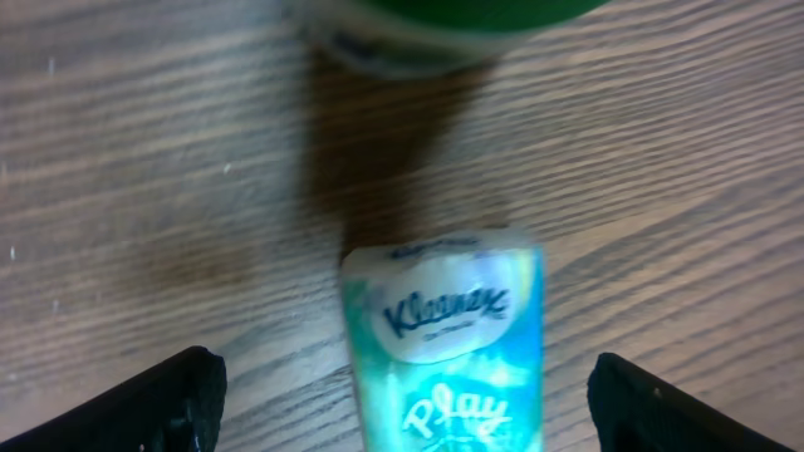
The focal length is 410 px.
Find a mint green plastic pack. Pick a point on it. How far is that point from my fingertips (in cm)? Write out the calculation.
Where the fingertips would meet: pixel (399, 371), depth ≈ 9.5 cm
Mint green plastic pack: pixel (445, 294), depth ≈ 9.8 cm
Ahead = object depth - fingertip depth = 9.8 - 9.5 = 0.3 cm
Right of the fingertips ≈ 1.1 cm
Down from the fingertips ≈ -1.8 cm
Distance = √(ahead² + right² + down²) = √(0.3² + 1.1² + (-1.8)²) = 2.1 cm
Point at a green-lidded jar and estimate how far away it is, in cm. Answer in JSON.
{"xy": [400, 38], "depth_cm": 10.7}
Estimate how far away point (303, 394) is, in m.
0.130
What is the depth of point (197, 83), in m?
0.103
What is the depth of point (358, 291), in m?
0.101
